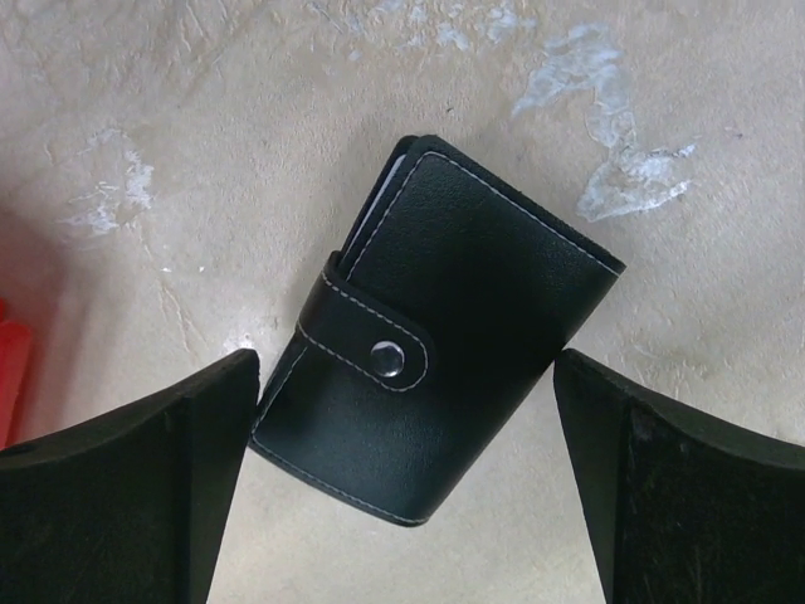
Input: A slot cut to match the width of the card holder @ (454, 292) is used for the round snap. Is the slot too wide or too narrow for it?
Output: Too wide
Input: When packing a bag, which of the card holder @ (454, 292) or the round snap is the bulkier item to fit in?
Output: The card holder
